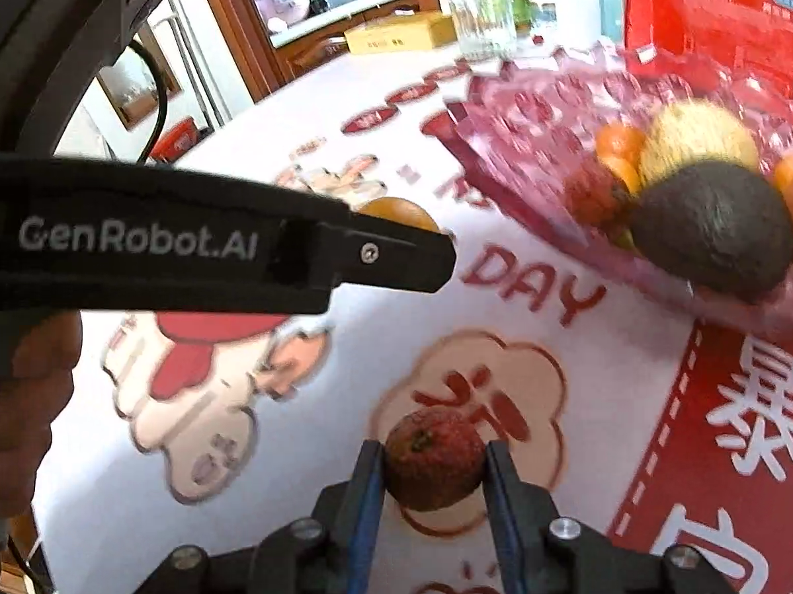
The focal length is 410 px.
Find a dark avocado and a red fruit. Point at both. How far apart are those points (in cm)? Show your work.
Dark avocado: at (713, 224), depth ≈ 10.5 cm
Red fruit: at (433, 468), depth ≈ 10.3 cm
Gap in the image plane ≈ 11.7 cm
Depth gap = 10.5 - 10.3 = 0.2 cm
Total distance = sqrt(gap in the image plane^2 + depth gap^2) = sqrt(11.7^2 + 0.2^2) = 11.7 cm
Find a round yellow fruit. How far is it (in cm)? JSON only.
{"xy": [690, 131], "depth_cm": 13.7}
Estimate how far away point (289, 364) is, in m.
0.200
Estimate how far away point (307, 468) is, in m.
0.165
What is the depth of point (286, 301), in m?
0.085
